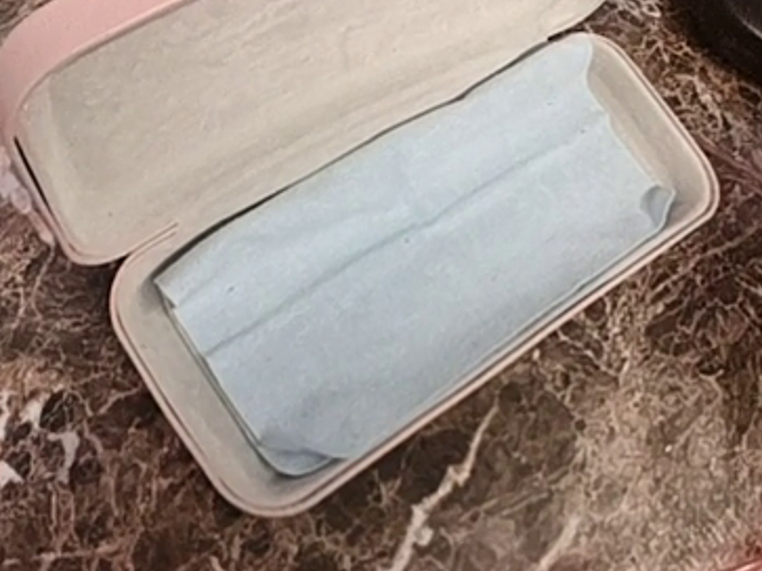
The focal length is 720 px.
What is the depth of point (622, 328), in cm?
19.7
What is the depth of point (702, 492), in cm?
19.4
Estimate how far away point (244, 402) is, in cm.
15.7
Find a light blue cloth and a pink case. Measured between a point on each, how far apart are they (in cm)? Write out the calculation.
Light blue cloth: at (357, 294), depth ≈ 17.1 cm
Pink case: at (231, 59), depth ≈ 13.2 cm
Difference in the image plane ≈ 5.0 cm
Depth difference = 17.1 - 13.2 = 3.9 cm
Distance = √(difference in the image plane² + depth difference²) = √(5.0² + 3.9²) = 6.3 cm
